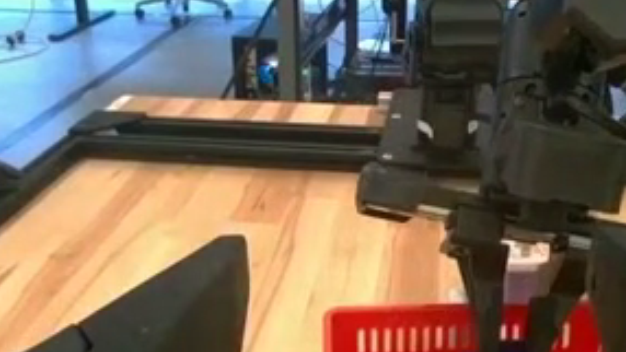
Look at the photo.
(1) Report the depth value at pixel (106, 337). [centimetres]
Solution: About 7.3 centimetres
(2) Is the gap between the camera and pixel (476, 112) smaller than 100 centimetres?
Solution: Yes
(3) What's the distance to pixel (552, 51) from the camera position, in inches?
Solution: About 12.6 inches
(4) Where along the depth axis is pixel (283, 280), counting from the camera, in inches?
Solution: About 20.5 inches
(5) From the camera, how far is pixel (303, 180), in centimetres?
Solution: About 67.1 centimetres
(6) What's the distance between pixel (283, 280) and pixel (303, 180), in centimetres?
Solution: About 16.7 centimetres
